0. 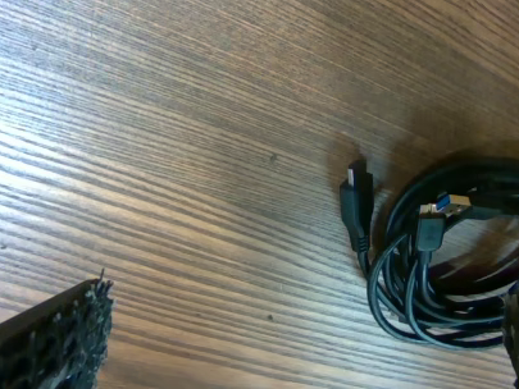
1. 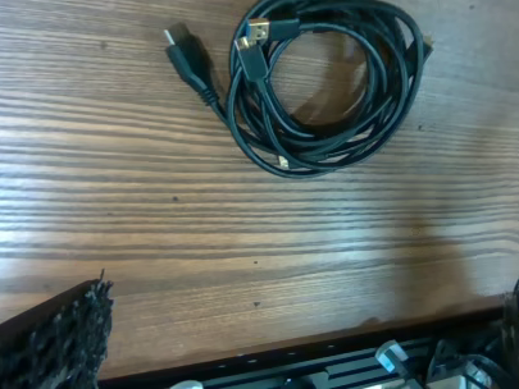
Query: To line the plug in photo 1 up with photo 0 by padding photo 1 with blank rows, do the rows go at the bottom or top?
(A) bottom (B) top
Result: (B)
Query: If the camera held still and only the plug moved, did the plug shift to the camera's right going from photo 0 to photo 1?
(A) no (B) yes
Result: (A)
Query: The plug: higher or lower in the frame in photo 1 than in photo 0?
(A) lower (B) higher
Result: (B)
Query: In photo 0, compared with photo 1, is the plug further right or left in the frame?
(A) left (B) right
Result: (B)
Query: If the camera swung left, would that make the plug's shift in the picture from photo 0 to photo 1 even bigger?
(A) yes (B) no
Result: (B)
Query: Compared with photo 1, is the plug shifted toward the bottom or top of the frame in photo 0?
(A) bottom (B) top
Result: (A)
